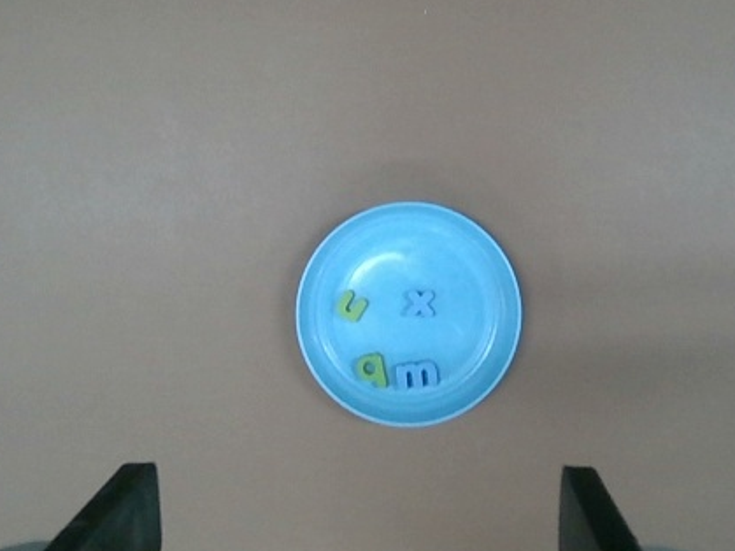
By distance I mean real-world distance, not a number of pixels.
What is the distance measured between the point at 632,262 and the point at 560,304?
0.078m

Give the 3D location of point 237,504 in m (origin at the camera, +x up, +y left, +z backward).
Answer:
(-0.212, 0.120, -0.646)

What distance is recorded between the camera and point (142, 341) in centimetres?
63.6

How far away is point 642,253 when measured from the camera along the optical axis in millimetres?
621

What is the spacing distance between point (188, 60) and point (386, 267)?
0.854ft

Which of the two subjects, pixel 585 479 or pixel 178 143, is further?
pixel 178 143

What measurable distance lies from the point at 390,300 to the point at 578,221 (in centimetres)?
18.9

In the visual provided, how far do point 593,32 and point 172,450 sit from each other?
1.798 ft

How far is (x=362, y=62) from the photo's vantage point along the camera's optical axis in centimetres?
61.5

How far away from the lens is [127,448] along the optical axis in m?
0.644

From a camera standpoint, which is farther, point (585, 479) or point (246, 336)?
point (246, 336)

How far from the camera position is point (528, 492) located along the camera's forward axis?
0.639m

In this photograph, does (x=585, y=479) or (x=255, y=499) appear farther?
(x=255, y=499)

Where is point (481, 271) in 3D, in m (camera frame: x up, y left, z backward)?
(0.004, -0.104, -0.615)

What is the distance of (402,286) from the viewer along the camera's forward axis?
24.51 inches

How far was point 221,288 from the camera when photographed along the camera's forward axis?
63.1cm

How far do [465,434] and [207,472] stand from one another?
24.2 cm

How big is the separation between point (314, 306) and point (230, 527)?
22.3cm

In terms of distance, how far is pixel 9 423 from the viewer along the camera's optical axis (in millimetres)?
644

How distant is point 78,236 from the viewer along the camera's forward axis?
2.070 ft

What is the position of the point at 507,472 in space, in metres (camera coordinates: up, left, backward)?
(-0.184, -0.132, -0.638)
